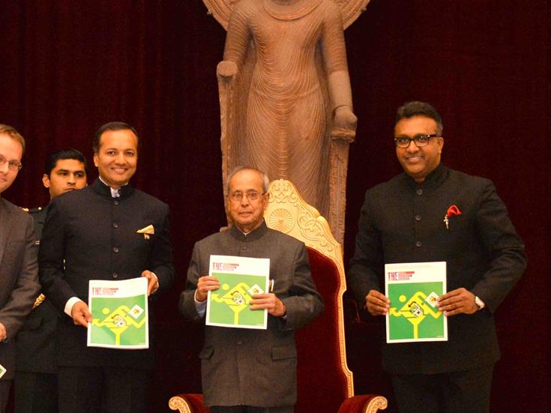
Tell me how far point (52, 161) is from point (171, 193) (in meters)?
1.11

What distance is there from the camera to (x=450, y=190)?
14.8ft

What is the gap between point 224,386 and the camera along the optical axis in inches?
170

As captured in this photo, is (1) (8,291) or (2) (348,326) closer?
(1) (8,291)

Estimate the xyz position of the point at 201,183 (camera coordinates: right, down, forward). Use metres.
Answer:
(-0.42, -0.13, 6.61)

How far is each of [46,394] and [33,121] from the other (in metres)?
1.93

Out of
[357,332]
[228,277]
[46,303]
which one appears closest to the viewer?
[228,277]

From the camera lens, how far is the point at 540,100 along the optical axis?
20.5 feet

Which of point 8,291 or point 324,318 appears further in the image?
point 324,318

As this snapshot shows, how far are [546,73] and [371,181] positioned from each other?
3.68ft

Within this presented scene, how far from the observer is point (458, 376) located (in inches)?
171

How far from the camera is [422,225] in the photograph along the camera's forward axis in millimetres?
4499

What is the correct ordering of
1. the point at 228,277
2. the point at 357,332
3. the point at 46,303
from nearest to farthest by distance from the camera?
1. the point at 228,277
2. the point at 46,303
3. the point at 357,332

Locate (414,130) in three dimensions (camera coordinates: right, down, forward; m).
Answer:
(0.54, -0.30, 4.49)

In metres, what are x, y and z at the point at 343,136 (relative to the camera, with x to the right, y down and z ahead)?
(0.35, -0.36, 6.03)

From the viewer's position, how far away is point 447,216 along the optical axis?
14.7ft

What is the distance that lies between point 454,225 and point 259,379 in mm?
965

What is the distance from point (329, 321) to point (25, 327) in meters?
1.45

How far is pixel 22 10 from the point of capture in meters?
6.51

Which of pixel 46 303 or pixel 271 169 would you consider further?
pixel 271 169

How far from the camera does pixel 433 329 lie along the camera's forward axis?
431 centimetres

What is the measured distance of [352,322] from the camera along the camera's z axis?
5901 mm

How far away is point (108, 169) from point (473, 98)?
2.53 metres
